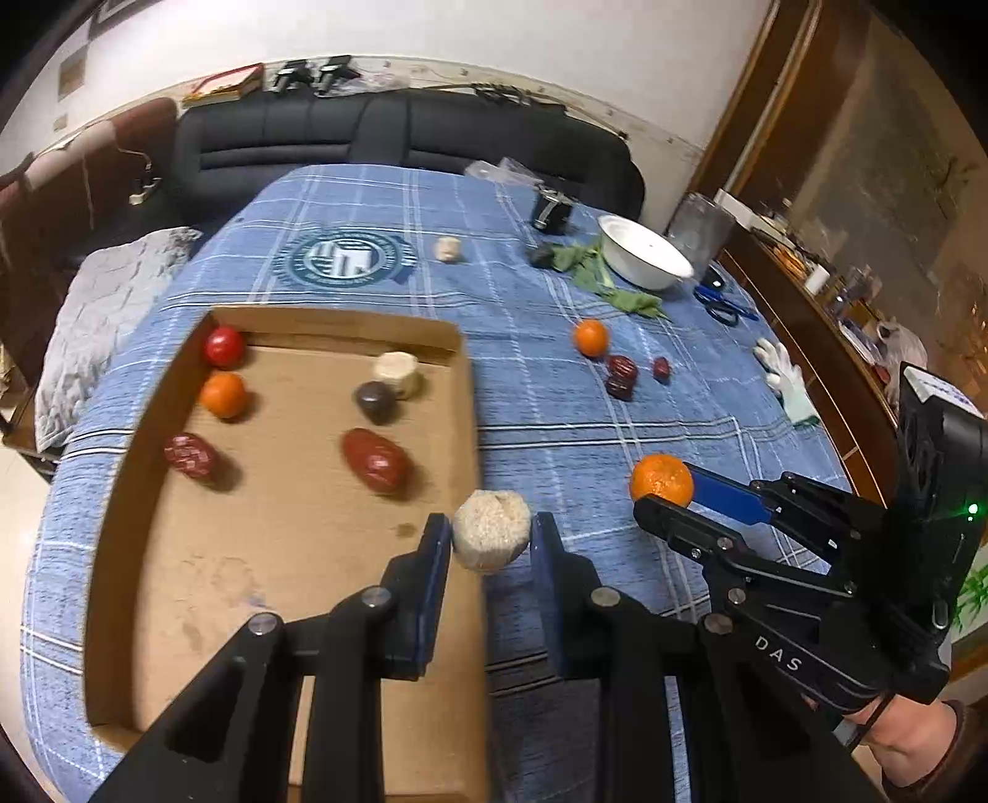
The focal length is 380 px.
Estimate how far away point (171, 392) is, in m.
0.18
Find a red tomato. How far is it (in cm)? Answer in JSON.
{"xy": [224, 344], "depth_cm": 21.8}
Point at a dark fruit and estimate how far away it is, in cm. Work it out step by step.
Pixel: (375, 399)
Opposite edges: (364, 383), (391, 418)
Size in pixels = √((391 - 364)² + (418 - 383)²) = 44 px
Actual size ≈ 2.9 cm
Distance = focal length · actual size / size in pixels = 380 · 2.9 / 44 = 25.0 cm
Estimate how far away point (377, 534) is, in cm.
19.7
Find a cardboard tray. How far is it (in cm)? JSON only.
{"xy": [190, 559], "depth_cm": 15.2}
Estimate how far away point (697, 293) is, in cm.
51.2
